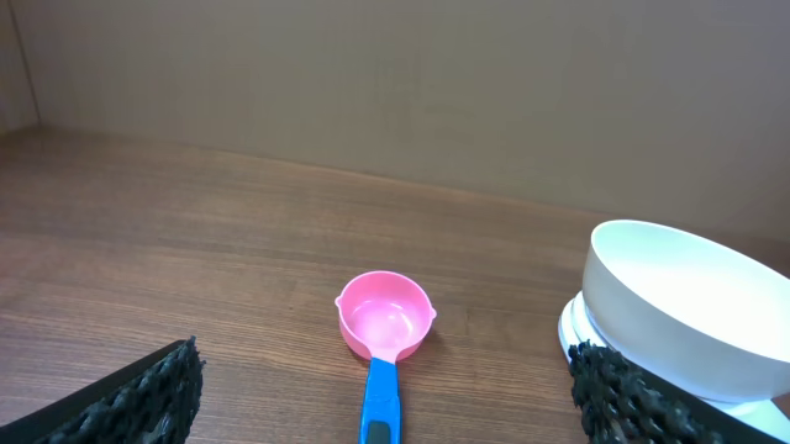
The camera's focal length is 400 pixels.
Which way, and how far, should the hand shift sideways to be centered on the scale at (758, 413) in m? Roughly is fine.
right by 0.27
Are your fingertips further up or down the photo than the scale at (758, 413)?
up
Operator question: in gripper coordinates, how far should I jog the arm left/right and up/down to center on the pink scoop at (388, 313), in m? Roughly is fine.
left by 0.01 and down by 0.15
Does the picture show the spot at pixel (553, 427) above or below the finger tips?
below
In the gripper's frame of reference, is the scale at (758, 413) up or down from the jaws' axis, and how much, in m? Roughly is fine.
down by 0.19
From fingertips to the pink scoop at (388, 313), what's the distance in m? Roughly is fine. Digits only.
0.25
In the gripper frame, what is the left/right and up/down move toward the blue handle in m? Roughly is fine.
left by 0.01 and down by 0.15
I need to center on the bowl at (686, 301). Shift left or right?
right
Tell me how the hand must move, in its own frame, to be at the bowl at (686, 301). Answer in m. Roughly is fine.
right by 0.27, down by 0.15 and forward by 0.23
